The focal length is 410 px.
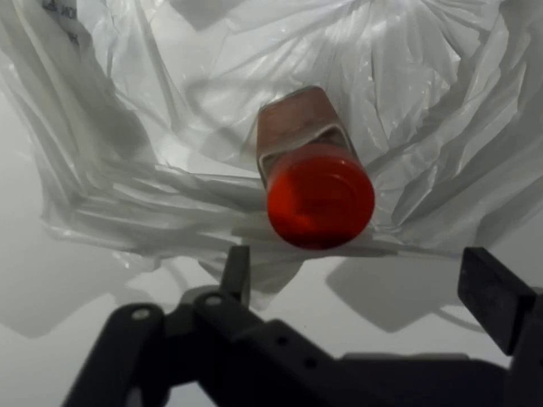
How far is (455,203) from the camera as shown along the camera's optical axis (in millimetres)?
240

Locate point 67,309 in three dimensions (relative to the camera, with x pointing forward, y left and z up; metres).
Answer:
(0.343, 0.167, -0.087)

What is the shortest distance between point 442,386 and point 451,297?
28.9 centimetres

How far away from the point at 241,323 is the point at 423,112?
7.55 inches

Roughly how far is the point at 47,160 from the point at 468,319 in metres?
0.346

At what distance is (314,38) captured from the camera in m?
0.232

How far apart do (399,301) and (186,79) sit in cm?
24.5

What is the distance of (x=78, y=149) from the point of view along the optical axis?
20.3 cm

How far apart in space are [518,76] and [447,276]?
0.169m

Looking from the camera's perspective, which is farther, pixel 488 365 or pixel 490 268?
pixel 490 268

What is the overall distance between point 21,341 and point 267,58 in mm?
316

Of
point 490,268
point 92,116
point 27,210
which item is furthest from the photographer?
point 27,210

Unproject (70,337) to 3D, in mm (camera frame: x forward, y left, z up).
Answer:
(359, 172, -115)

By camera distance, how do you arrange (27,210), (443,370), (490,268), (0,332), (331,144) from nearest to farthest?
1. (443,370)
2. (490,268)
3. (331,144)
4. (27,210)
5. (0,332)

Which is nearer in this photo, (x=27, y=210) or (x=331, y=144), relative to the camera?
(x=331, y=144)

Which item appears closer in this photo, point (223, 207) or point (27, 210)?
point (223, 207)

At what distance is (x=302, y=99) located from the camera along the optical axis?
0.730 ft

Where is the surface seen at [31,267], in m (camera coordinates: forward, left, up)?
(0.320, 0.183, -0.049)

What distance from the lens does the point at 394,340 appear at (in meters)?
0.372

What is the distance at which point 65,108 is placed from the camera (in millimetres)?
202

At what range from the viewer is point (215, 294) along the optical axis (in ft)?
0.394

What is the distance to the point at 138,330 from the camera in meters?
0.102

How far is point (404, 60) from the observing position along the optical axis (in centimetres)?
23.6
